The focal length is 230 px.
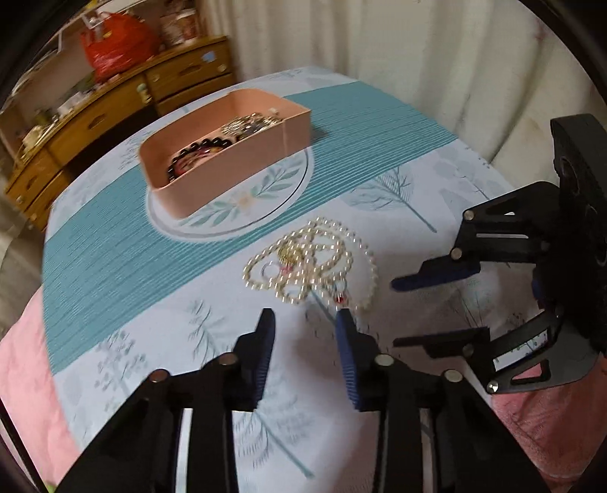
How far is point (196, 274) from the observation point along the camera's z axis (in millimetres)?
181

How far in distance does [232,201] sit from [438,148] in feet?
0.92

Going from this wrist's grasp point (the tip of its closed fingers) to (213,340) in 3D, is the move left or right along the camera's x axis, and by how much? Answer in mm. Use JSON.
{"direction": "left", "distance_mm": 65}

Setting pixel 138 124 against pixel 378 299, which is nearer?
pixel 378 299

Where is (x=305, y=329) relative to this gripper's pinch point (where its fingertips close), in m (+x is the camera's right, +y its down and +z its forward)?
(0.002, 0.016, 0.030)

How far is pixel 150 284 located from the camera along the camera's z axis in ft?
0.58

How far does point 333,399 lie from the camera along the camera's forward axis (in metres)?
0.14

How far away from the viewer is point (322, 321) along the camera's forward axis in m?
0.16

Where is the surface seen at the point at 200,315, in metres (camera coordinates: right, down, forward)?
(-0.079, 0.045, 0.165)

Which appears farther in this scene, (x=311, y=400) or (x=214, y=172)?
(x=214, y=172)

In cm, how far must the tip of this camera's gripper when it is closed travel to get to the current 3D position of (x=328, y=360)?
4.5

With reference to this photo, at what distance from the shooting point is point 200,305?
0.553 feet

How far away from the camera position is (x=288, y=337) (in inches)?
6.23

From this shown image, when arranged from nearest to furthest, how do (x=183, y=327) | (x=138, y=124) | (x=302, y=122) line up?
(x=183, y=327) → (x=302, y=122) → (x=138, y=124)

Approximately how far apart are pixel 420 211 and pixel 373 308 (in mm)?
112

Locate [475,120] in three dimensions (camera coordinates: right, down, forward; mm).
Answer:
(266, -210, 235)

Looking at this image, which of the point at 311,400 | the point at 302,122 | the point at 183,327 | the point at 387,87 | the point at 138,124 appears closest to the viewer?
the point at 311,400

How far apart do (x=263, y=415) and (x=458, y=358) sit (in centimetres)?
15.4

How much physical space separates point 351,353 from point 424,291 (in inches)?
4.61

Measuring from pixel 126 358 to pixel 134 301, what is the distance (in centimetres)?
5.3

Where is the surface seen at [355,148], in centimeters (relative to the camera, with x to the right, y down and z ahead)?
(6.3, -13.0, 25.1)

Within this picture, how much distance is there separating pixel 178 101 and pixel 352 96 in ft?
2.52

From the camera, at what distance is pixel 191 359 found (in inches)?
5.88

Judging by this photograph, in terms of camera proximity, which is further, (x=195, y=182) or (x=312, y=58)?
(x=312, y=58)

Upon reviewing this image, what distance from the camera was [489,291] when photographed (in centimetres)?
16.6

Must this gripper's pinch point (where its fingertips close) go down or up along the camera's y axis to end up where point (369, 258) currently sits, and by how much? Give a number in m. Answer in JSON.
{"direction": "up", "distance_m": 0.034}

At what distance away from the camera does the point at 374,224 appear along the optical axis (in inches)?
7.87
